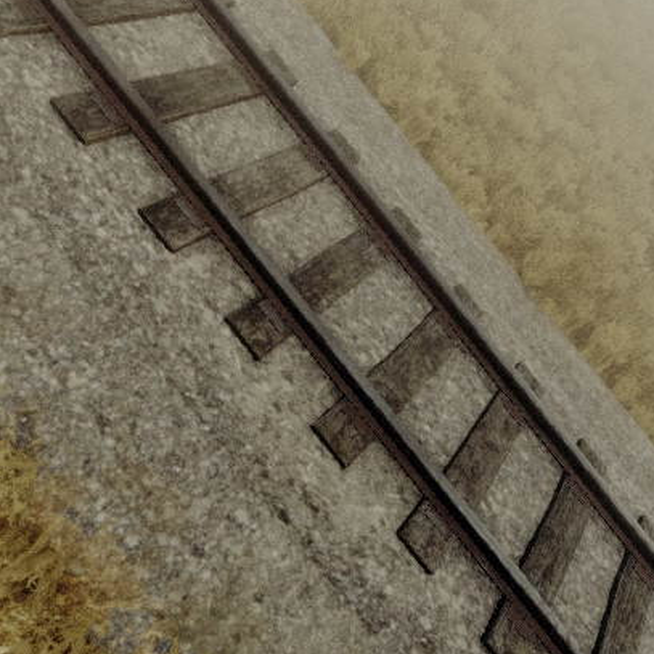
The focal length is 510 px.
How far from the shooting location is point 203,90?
14.9ft

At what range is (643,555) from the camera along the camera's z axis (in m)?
4.94

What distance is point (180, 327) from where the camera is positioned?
349 centimetres

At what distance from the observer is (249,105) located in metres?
4.90

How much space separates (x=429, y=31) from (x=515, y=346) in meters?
5.39

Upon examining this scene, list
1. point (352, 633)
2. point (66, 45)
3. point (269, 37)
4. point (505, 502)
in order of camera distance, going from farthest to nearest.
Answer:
point (269, 37) > point (505, 502) > point (66, 45) > point (352, 633)

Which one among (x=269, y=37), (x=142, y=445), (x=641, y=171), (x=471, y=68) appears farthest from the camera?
(x=641, y=171)

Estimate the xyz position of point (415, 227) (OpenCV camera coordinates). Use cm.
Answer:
(86, -96, 536)

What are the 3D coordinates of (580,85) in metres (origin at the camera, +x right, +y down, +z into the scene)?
(5.08, -4.80, 11.49)

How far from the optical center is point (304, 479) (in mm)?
3483

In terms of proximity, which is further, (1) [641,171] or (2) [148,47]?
(1) [641,171]

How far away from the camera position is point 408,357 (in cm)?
447

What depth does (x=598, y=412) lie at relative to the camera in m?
6.09

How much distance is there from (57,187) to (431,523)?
11.8ft

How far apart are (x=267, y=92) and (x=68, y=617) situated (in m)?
4.55

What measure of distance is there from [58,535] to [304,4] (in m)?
7.10

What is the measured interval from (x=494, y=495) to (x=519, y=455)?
0.59 meters

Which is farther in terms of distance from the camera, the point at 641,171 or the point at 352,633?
the point at 641,171

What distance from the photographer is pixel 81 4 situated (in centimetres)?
422

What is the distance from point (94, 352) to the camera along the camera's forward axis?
3196 millimetres

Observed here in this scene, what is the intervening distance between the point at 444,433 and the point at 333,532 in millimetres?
1424

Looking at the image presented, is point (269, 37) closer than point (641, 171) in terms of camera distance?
Yes

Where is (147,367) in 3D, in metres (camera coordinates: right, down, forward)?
(-1.22, 0.28, 3.35)
